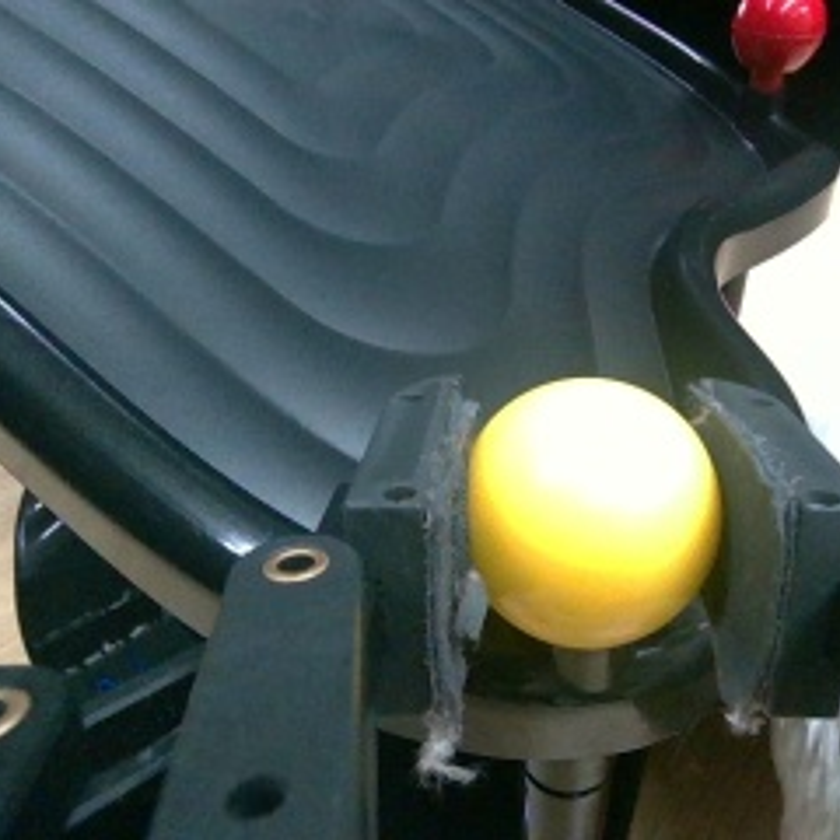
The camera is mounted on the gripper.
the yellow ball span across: 2.9 cm
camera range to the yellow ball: 8.5 cm
